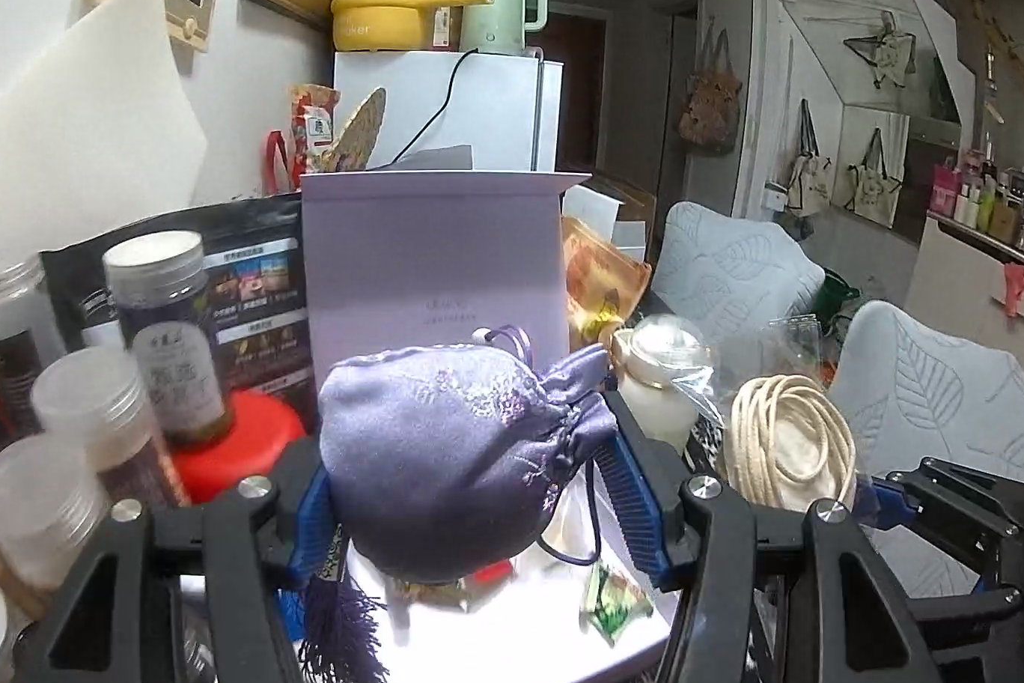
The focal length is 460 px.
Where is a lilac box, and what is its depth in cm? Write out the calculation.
Position in the image: (412, 258)
Edge pixels: (306, 280), (562, 266)
Size in pixels = √((562 - 306)² + (280 - 266)²) = 256 px
Physical size ≈ 21.7 cm
Depth = focal length × physical size / size in pixels = 460 × 21.7 / 256 = 39.0 cm
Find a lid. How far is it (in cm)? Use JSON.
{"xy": [92, 390], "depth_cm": 13.8}
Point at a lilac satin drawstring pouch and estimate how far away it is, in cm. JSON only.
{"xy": [449, 451], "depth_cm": 7.9}
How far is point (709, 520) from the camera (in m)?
0.063
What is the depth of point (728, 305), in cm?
71.0
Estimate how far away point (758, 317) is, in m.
0.621
